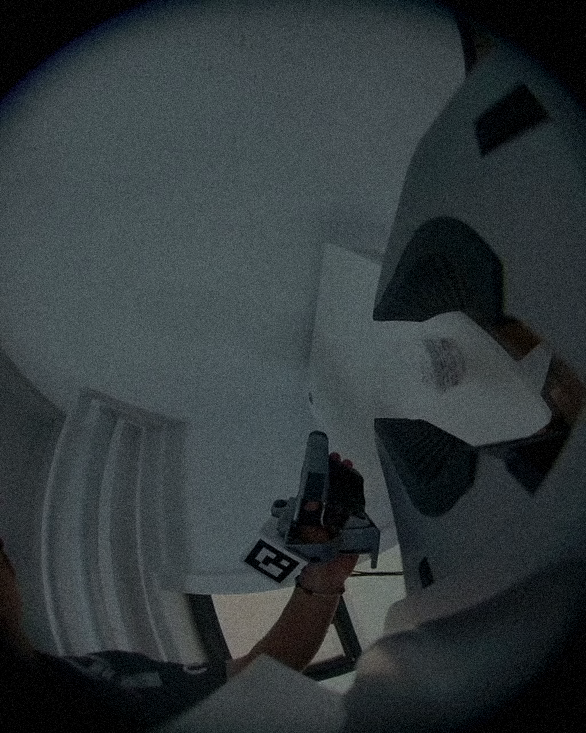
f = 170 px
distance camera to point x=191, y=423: 98.7 cm
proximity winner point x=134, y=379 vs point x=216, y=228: point x=216, y=228
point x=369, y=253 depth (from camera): 38.9 cm
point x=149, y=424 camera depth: 90.0 cm
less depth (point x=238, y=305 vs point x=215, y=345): point x=238, y=305
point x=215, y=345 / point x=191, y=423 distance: 64.8 cm
